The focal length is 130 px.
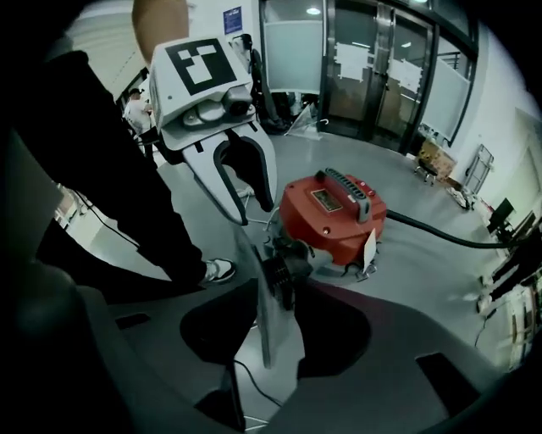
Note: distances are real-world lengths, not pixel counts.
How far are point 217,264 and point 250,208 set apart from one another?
425mm

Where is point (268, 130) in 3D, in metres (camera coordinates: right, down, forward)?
(-0.061, -1.395, 1.850)

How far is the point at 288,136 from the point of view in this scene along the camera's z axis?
1.798 m

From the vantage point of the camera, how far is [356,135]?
1.786m

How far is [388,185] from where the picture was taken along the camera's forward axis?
105.7 centimetres

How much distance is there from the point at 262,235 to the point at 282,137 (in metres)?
1.696

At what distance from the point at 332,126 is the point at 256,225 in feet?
7.351

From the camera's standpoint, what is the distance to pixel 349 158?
137.6 cm

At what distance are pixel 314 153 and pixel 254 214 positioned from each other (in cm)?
115.1

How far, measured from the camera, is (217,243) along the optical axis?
75.0 centimetres

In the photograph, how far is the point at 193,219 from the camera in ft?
2.908

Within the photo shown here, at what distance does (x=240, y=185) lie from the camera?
1.036m

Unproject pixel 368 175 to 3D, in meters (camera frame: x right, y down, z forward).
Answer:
(1.029, -0.429, 1.147)

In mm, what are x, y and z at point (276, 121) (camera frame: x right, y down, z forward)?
(62, -1513, 1779)

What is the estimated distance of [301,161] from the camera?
52.11 inches

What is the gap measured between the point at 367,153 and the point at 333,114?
883 millimetres

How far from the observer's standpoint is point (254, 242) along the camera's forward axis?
28.47 inches
